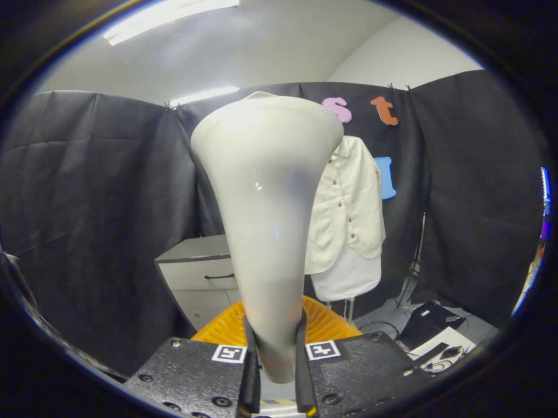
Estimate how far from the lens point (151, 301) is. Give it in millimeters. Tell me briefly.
Point (151, 301) is at a depth of 583 millimeters.

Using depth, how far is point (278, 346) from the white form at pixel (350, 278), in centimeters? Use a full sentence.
As the crow flies, point (278, 346) to the white form at pixel (350, 278) is 75.2 centimeters.

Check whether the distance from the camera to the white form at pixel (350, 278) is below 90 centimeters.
Yes

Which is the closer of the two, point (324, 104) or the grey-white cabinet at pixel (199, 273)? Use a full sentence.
Between point (324, 104) and the grey-white cabinet at pixel (199, 273), the one more in the foreground is the grey-white cabinet at pixel (199, 273).

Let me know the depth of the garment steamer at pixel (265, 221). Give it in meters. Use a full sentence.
Relative to the camera, the garment steamer at pixel (265, 221) sits at a depth of 0.082 meters.

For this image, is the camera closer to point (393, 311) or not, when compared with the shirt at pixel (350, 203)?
No

